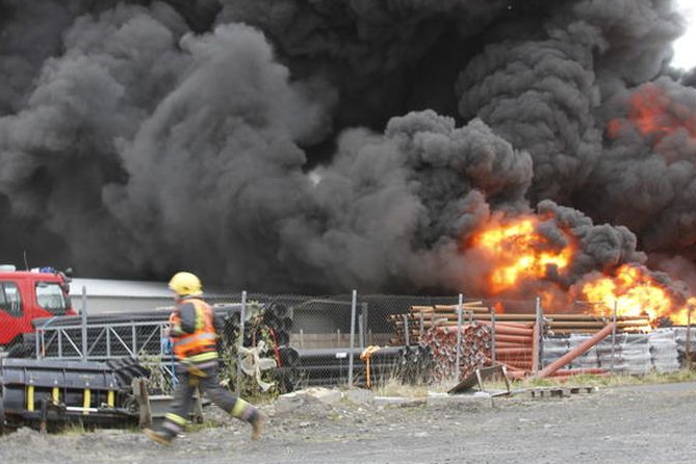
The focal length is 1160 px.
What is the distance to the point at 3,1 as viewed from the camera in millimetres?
42892

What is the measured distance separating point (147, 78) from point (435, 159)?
438 inches

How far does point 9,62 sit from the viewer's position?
41.0m

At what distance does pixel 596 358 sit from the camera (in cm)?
2407

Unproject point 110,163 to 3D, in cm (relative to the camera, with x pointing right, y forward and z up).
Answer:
(-780, 3809, 224)

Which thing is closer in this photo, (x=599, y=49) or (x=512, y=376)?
(x=512, y=376)

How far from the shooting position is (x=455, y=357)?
22632mm

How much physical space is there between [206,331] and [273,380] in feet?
21.0

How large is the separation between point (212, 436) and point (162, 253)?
2420cm

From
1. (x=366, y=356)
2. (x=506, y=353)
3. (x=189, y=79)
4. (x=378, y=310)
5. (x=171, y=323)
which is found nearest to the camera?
(x=171, y=323)

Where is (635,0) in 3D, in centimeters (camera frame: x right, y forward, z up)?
(892, 3625, 720)

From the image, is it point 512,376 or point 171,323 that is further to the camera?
point 512,376

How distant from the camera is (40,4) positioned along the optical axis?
4159 centimetres

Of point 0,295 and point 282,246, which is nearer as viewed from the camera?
point 0,295

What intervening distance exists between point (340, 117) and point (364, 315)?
62.3 feet

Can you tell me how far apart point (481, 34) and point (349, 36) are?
171 inches

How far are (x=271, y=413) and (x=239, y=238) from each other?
2002 cm

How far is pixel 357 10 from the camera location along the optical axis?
35.5 metres

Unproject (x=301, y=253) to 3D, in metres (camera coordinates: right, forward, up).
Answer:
(-1.30, 32.28, -0.59)

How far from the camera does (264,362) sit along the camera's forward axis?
16.3 metres

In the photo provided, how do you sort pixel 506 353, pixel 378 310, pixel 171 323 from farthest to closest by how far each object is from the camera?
pixel 378 310 → pixel 506 353 → pixel 171 323

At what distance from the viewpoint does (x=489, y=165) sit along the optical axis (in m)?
31.0

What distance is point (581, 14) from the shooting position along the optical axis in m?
35.9
